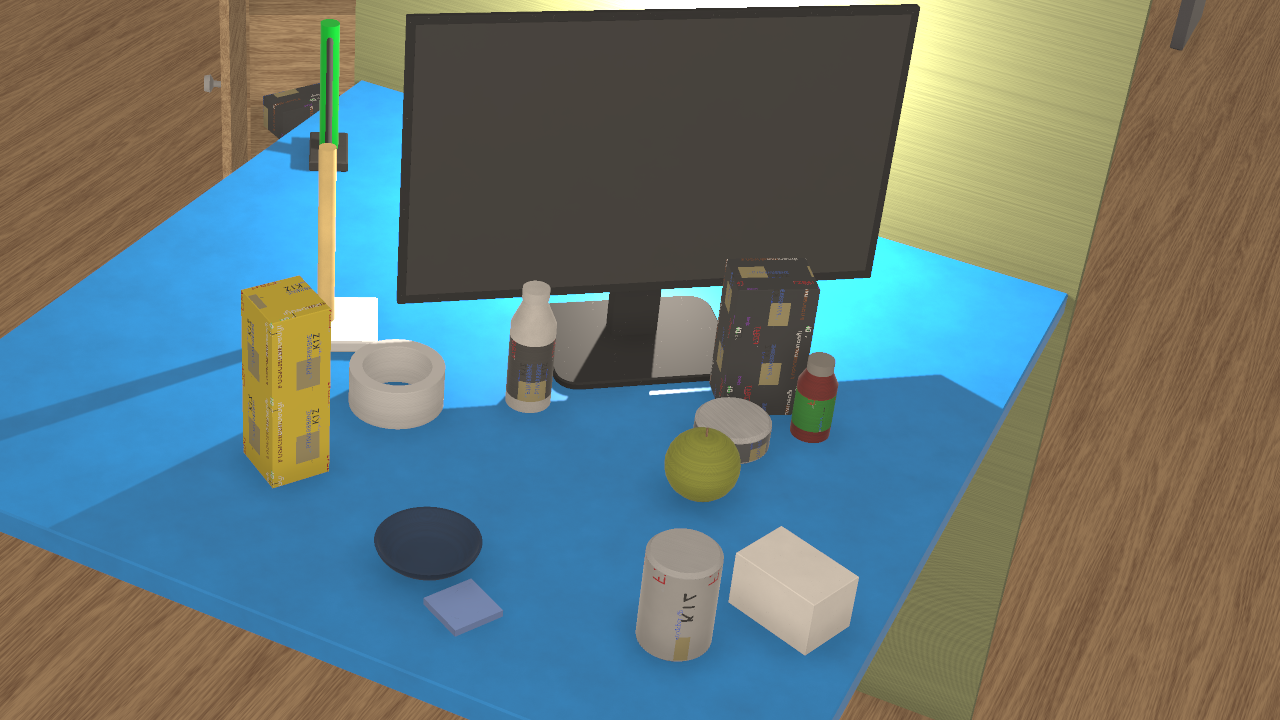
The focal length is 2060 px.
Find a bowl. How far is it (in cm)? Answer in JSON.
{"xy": [428, 543], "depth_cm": 207.6}
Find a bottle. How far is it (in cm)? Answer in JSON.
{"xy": [815, 399], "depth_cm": 225.6}
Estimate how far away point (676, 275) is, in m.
2.373
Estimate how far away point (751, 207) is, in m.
2.346
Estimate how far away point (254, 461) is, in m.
2.156
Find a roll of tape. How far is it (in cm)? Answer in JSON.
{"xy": [395, 398], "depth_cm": 221.4}
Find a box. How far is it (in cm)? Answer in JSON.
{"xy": [764, 331], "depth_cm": 225.8}
